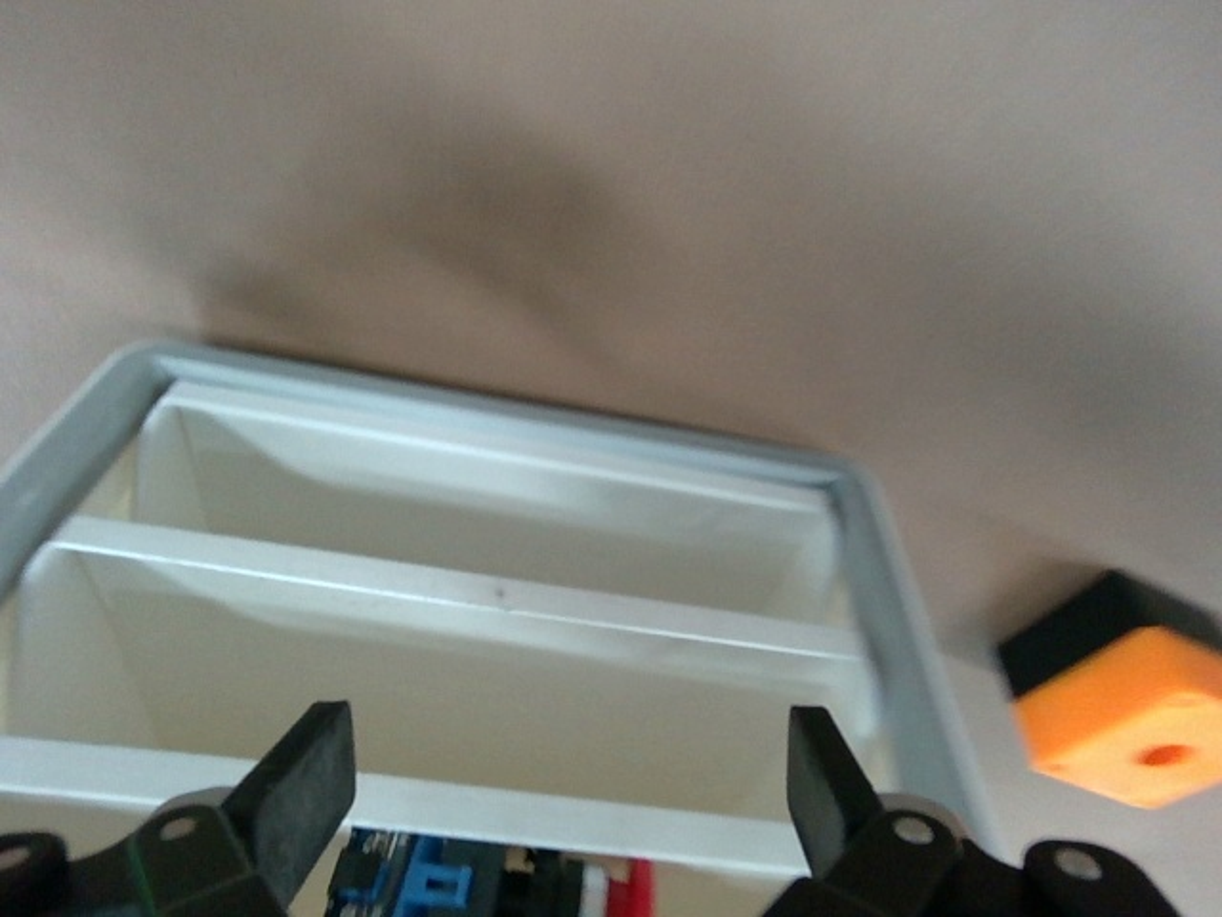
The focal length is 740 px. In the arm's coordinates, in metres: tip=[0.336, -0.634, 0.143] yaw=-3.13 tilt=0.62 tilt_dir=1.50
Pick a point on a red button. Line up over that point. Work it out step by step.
Red button: pixel (640, 891)
Going straight down, the gripper lands at: (608, 373)
Offset right in the picture ~ 0.016 m
Offset up in the picture ~ -0.045 m
Picture right, in the arm's axes = (cos(yaw), sin(yaw)) = (cos(-3.13), sin(-3.13)) = (-1.000, -0.012)
Picture up, in the arm's axes = (-sin(yaw), cos(yaw)) = (0.012, -1.000)
Move = offset right * picture right + offset up * picture up = 0.016 * (-1.000, -0.012) + (-0.045) * (0.012, -1.000) = (-0.017, 0.045) m
Target = tip + move = (0.336, -0.634) + (-0.017, 0.045) = (0.319, -0.589) m
Distance to move = sqrt((-0.017)**2 + 0.045**2) = 0.048 m
Lined up already (within 0.02 m)? 0.048 >= 0.02, so no
